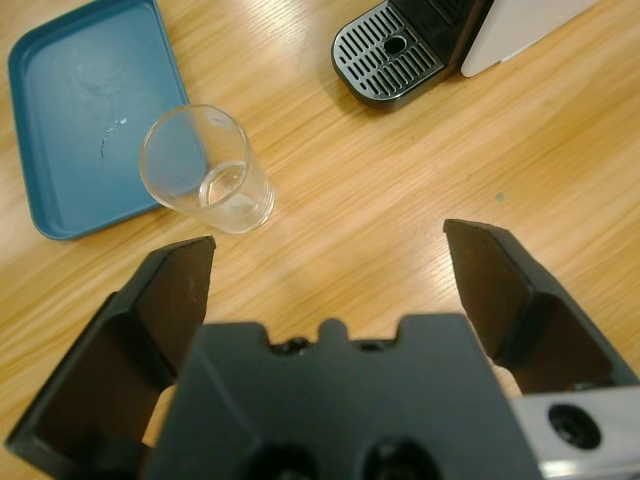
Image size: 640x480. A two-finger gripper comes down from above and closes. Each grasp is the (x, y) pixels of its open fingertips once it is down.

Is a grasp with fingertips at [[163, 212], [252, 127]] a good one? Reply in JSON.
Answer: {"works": true}

